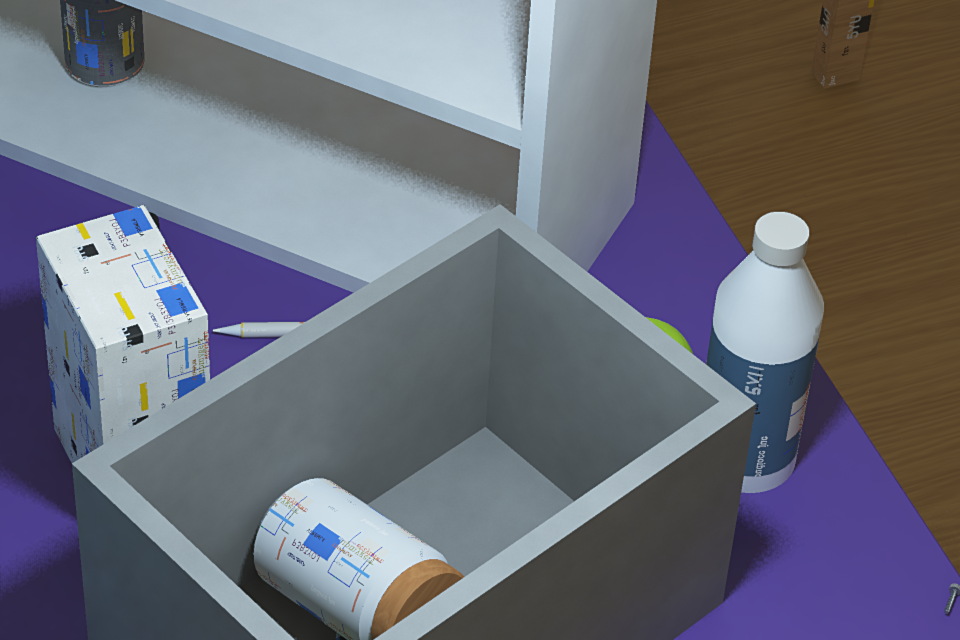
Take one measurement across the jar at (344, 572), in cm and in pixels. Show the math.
Actual size ≈ 6.6 cm
Edge pixels: (315, 615), (384, 516)
Size in pixels = √((384 − 315)² + (615 − 516)²) = 121 px
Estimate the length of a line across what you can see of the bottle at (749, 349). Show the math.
Actual size ≈ 6.0 cm
Edge pixels: (709, 342), (814, 361)
Size in pixels = √((814 − 709)² + (361 − 342)²) = 107 px
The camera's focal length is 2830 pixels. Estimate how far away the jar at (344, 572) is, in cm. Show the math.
Depth = focal length × actual size ÷ size in pixels = 2830 × 6.6 ÷ 121 = 154.4 cm
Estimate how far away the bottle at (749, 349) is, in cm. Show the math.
Depth = focal length × actual size ÷ size in pixels = 2830 × 6.0 ÷ 107 = 158.7 cm
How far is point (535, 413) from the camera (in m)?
1.65
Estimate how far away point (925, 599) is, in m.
1.63
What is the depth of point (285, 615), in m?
1.60
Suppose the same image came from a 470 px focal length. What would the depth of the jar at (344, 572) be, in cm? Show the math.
Depth = focal length × actual size ÷ size in pixels = 470 × 6.6 ÷ 121 = 25.6 cm
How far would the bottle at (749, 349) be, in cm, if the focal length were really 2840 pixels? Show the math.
Depth = focal length × actual size ÷ size in pixels = 2840 × 6.0 ÷ 107 = 159.3 cm
